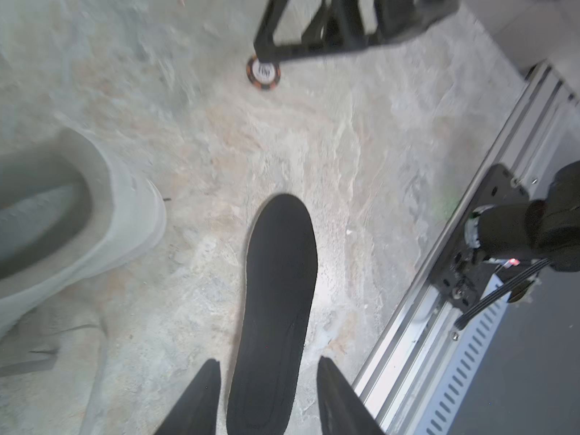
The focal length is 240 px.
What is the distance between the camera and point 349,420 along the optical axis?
0.203 feet

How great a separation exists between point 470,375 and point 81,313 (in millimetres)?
428

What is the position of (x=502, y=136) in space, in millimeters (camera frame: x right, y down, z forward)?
(305, -109, 385)

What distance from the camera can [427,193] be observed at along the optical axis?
1.083ft

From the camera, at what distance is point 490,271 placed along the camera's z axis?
32.4cm

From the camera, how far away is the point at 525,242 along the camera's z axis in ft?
0.85

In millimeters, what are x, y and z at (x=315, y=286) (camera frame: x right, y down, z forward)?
(26, 71, 263)

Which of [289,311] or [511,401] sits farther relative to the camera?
[511,401]

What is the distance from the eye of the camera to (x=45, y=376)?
17.6cm

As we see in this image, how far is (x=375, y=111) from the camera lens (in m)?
0.32

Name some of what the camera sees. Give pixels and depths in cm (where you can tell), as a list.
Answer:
- white sneaker (46, 232)
- marbled tabletop (347, 151): 29.9 cm

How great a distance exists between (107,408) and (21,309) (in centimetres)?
11.9

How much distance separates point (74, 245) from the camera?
12.4 cm

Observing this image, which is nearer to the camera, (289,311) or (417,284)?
(289,311)

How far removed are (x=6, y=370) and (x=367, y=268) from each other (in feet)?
1.11

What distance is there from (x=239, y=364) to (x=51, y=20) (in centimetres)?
34.4

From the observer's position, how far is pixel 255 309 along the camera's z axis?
0.23m

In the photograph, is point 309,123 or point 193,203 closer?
point 193,203
